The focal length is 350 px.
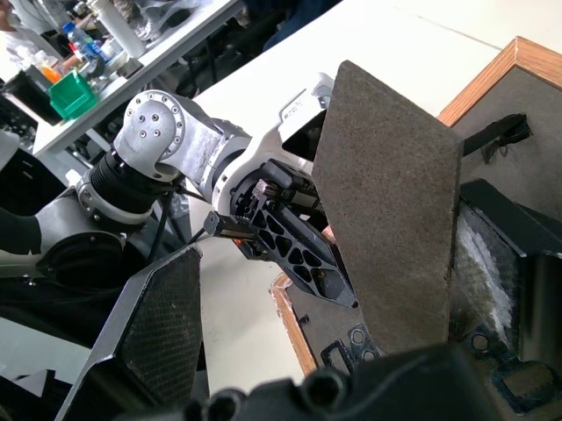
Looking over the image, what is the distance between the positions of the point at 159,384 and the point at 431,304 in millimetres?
72

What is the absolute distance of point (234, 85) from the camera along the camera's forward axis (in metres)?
0.569

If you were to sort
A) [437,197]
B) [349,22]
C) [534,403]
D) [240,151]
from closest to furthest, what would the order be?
[437,197]
[534,403]
[240,151]
[349,22]

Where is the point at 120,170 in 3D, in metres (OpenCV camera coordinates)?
(-0.123, -0.031, 0.272)

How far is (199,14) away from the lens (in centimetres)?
102.9

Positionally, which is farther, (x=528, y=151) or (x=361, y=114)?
(x=528, y=151)

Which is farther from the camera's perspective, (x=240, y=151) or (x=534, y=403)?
(x=240, y=151)

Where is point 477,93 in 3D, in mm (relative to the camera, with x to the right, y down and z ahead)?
(105, -61, 180)

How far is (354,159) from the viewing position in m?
0.092

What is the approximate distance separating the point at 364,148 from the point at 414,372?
0.186 ft

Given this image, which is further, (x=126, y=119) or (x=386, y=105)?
(x=126, y=119)

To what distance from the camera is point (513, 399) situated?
0.123 meters

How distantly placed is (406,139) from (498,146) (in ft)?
0.387

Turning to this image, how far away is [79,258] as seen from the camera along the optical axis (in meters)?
0.298

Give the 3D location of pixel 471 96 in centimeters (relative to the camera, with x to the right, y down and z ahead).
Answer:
(10.3, -6.1, 18.2)

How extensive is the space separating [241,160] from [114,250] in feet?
0.608

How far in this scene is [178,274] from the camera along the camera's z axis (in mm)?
91

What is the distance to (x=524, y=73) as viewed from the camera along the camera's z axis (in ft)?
0.538

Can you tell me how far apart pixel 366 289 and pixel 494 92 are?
0.440ft

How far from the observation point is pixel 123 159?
10.39 inches

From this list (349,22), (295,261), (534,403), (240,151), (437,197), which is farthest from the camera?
(349,22)

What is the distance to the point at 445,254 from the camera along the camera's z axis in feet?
0.268

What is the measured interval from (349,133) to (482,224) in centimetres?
3.9
